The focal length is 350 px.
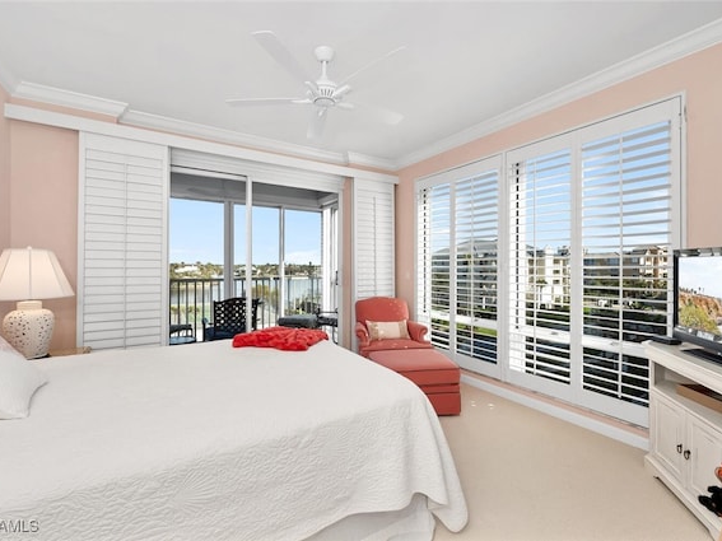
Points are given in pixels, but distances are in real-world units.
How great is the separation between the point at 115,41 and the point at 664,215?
3.77 metres

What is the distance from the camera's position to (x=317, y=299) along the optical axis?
5.08m

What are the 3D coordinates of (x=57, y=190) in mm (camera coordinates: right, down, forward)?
(-2531, -670, 2916)

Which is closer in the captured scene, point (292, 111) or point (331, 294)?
point (292, 111)

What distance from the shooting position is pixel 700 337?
6.20 feet

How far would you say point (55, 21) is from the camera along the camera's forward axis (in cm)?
206

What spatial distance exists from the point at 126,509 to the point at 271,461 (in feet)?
1.44

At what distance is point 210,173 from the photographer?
3784mm

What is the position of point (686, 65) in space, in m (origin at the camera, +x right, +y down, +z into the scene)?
(2.10, -1.32, 2.30)

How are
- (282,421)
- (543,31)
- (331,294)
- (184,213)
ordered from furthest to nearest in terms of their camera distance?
(331,294) → (184,213) → (543,31) → (282,421)

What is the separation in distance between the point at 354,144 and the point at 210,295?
2.56m

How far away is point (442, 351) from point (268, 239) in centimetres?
262

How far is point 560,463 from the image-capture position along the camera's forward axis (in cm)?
228

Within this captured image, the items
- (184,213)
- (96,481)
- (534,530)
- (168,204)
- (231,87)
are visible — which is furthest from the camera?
(184,213)

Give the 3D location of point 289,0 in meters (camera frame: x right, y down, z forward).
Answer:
(-0.38, -1.45, 1.89)

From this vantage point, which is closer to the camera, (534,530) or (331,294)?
(534,530)

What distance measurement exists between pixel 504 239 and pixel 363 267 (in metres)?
1.77

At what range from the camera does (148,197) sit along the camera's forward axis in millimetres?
3236

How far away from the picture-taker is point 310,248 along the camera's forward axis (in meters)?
5.03

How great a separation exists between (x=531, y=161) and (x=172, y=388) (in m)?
3.27

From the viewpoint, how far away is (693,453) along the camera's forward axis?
5.92 feet

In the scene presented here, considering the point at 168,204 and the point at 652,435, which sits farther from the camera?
the point at 168,204

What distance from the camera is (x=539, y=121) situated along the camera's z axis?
3.14 metres
